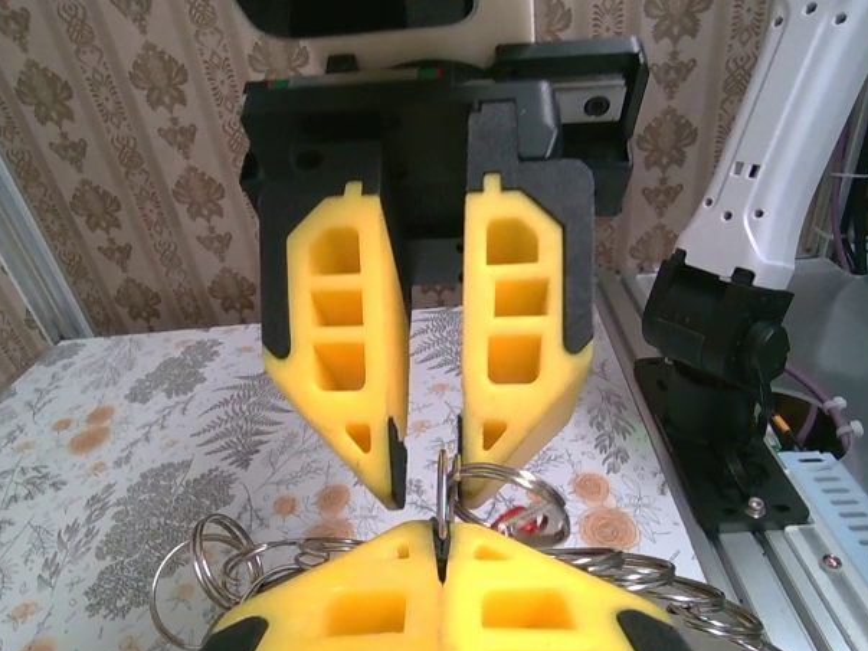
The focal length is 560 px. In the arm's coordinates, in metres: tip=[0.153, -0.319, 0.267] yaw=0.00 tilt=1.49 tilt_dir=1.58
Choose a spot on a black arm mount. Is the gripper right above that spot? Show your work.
Black arm mount: at (719, 331)
Where the gripper would land: below the image
Error right in the image ≈ 0.167 m
Error up in the image ≈ 0.254 m
Image right, in the arm's axes = (cos(yaw), sin(yaw)) = (cos(0.00), sin(0.00)) = (1.000, 0.000)
Image up, in the arm's axes = (-sin(yaw), cos(yaw)) = (0.000, 1.000)
Move = error right * image right + error up * image up = 0.167 * (1.000, 0.000) + 0.254 * (0.000, 1.000) = (0.167, 0.254) m
New position = tip + move = (0.153, -0.319) + (0.167, 0.254) = (0.320, -0.065) m
Length of the move = sqrt(0.167^2 + 0.254^2) = 0.304 m
Lined up (within 0.02 m)? 0.304 >= 0.02, so no
